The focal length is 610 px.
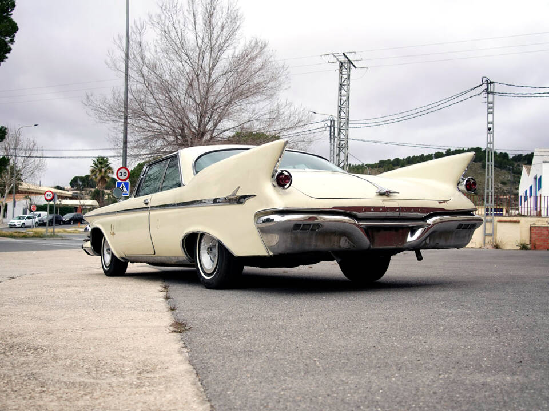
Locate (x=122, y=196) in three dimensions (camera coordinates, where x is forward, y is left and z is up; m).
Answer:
(9.99, 2.48, 0.14)

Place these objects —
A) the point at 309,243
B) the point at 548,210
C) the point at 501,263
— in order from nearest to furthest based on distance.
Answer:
the point at 309,243, the point at 501,263, the point at 548,210

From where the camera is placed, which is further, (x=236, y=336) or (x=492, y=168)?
(x=492, y=168)

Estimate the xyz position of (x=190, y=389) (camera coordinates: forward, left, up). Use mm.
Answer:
(2576, 353, -777)

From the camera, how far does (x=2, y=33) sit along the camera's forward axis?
80.2 ft

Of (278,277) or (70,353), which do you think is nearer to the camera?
(70,353)

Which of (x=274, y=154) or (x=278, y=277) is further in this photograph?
(x=278, y=277)

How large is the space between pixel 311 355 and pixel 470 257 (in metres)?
11.9

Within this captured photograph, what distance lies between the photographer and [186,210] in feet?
20.1

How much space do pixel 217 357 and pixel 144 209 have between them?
4.25 m

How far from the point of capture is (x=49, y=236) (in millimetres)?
33844

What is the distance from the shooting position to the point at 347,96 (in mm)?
34969

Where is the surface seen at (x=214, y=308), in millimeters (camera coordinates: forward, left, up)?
(4676, 461, -789)

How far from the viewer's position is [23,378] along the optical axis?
108 inches

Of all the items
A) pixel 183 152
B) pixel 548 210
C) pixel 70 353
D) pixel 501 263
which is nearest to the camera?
pixel 70 353

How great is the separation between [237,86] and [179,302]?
69.3 feet

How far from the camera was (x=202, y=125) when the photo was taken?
83.3ft

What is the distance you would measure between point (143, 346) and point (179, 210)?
296 centimetres

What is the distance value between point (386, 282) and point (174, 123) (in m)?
20.1

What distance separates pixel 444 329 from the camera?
11.8 feet

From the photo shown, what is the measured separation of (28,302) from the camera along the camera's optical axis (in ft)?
17.1

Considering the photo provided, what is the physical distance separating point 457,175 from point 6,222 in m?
76.4

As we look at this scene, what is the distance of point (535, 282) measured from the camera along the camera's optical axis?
247 inches
